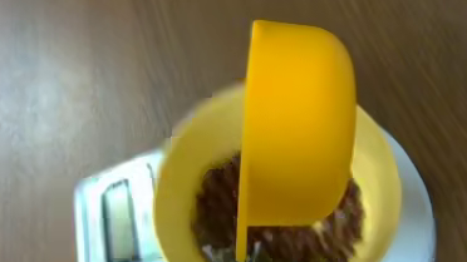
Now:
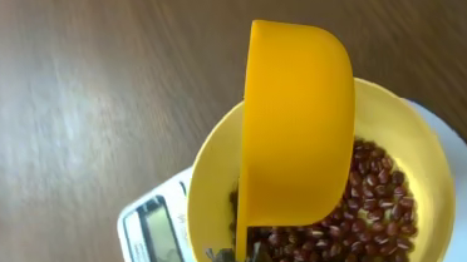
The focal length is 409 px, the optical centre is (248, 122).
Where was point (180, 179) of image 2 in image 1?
[147, 162]
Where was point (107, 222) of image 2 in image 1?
[64, 189]
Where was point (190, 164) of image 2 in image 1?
[158, 148]
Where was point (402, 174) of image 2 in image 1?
[356, 187]
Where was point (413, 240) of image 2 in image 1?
[356, 246]
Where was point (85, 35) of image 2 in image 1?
[76, 8]
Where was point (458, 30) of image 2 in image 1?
[427, 70]
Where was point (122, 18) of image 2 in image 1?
out of view
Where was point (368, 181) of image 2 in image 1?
hidden
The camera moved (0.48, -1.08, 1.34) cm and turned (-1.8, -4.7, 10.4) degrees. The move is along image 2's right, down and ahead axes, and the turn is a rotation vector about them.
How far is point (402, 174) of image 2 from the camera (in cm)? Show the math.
Same point in image 1: (356, 187)
Lens distortion: small
Without the rotation = (356, 187) rotated by (1.8, 4.7, -10.4) degrees = (401, 151)
Disparity in y = 151 - 174 = -23 px
Pixels from centre = 151 - 122 = 29 px
Depth = (focal length · move down - pixels from centre · move ahead) / disparity = (409 · (-1.08) - 29 · 1.34) / (-23) = (-441.72 - 38.86) / (-23) = -480.58 / (-23) = 20.9 cm
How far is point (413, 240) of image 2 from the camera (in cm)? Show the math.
Same point in image 1: (356, 246)
Lens distortion: small
Without the rotation = (356, 246) rotated by (1.8, 4.7, -10.4) degrees = (412, 210)
Disparity in y = 210 - 240 = -30 px
Pixels from centre = 210 - 122 = 88 px
Depth = (focal length · move down - pixels from centre · move ahead) / disparity = (409 · (-1.08) - 88 · 1.34) / (-30) = (-441.72 - 117.92) / (-30) = -559.64 / (-30) = 18.7 cm
